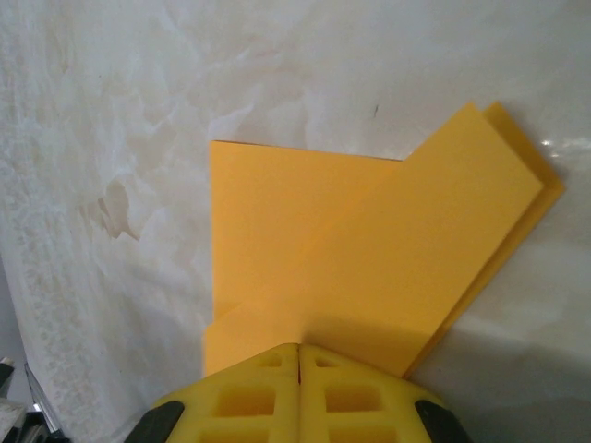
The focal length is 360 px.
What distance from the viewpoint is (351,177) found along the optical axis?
73mm

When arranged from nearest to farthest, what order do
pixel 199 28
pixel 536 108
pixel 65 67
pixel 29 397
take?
pixel 536 108 < pixel 199 28 < pixel 65 67 < pixel 29 397

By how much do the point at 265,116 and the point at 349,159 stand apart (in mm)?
26

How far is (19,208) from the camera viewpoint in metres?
0.347

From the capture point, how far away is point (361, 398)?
0.233 ft

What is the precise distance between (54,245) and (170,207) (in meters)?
0.204

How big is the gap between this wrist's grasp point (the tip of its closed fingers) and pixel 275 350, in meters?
0.012

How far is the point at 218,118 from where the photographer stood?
0.326 ft

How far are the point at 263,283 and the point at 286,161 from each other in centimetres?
3.4

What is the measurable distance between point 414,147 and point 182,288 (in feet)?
0.340

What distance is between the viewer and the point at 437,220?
0.062 meters

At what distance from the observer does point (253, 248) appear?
0.099 m

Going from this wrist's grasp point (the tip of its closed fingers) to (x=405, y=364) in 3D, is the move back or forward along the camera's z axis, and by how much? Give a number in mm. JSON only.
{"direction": "back", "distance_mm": 21}

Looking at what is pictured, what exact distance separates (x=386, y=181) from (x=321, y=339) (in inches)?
1.64

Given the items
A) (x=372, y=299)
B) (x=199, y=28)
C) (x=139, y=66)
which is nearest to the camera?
(x=372, y=299)

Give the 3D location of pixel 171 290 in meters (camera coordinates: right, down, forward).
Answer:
(-0.049, 0.026, 0.143)

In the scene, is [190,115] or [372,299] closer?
[372,299]

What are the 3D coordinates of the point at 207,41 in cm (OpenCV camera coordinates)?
(-2.4, -4.9, 9.6)

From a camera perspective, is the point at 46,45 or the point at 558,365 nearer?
the point at 558,365

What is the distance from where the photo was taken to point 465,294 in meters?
0.061

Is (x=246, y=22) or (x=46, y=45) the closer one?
(x=246, y=22)

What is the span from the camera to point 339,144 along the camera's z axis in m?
0.073

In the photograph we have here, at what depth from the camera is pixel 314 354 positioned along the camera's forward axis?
82 mm

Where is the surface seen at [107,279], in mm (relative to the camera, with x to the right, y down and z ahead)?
(-103, 30, 198)

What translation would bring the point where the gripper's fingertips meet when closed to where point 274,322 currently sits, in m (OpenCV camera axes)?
(-0.006, -0.009, 0.005)

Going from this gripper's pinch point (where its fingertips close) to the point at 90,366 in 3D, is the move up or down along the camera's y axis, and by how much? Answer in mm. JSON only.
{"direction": "down", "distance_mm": 73}
